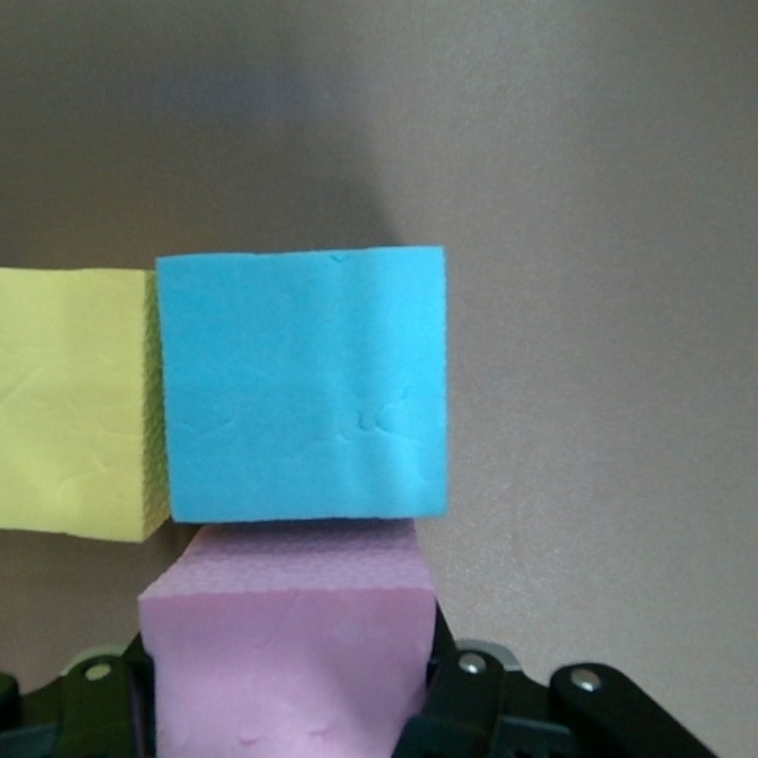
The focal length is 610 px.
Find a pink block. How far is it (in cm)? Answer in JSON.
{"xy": [286, 649], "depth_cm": 11.2}
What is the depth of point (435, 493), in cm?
12.9
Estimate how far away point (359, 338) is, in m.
0.12
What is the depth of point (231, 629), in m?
0.11
